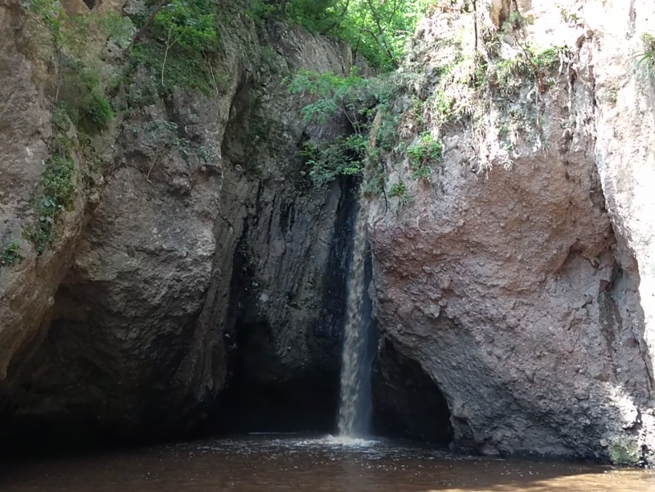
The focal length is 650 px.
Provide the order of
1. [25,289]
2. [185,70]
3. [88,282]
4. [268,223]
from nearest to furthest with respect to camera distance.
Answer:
1. [25,289]
2. [88,282]
3. [185,70]
4. [268,223]

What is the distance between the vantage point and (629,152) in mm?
7176

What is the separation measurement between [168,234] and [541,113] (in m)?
5.10

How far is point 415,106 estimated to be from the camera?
9406 mm

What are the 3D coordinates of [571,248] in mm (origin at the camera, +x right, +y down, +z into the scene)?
(3158, 37, 8438)

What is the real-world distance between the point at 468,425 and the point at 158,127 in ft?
18.9

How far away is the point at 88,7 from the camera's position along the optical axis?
8766 mm

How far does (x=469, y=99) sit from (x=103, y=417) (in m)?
6.76

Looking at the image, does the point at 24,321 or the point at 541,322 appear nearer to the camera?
the point at 24,321

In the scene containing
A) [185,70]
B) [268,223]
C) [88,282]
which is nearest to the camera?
[88,282]

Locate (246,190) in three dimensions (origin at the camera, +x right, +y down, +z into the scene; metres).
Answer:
(-1.40, -0.95, 11.19)

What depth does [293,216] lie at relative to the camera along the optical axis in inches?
464

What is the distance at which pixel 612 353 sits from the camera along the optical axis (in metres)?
8.00

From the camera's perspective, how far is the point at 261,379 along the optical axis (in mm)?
11703

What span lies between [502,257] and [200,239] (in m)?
4.04

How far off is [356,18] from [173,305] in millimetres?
10233

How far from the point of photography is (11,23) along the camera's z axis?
6.33 meters

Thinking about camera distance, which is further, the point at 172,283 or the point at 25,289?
the point at 172,283

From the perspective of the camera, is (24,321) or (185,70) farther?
(185,70)

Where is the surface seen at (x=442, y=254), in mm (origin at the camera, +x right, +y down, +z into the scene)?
(1532, 114, 8695)

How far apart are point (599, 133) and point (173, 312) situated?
19.2 feet

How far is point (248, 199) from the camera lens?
11.2 metres

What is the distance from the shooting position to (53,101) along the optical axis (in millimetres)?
7121
